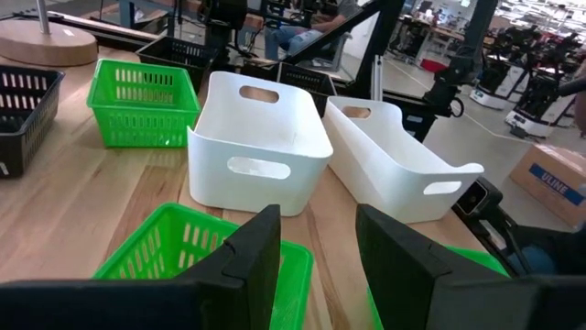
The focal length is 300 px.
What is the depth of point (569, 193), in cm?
222.9
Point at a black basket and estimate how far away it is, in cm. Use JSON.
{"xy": [29, 85], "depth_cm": 33.4}
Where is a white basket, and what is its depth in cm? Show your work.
Position in the image: (261, 150)
Opposite edges: (188, 133), (328, 161)
Size in pixels = √((328 - 188)² + (161 - 133)²) = 143 px
Physical size ≈ 12.5 cm
Distance = focal length × physical size / size in pixels = 300 × 12.5 / 143 = 26.2 cm
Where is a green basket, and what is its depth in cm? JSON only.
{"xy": [131, 120], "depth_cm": 32.0}
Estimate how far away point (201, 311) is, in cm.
3.6
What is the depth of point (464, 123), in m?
3.726
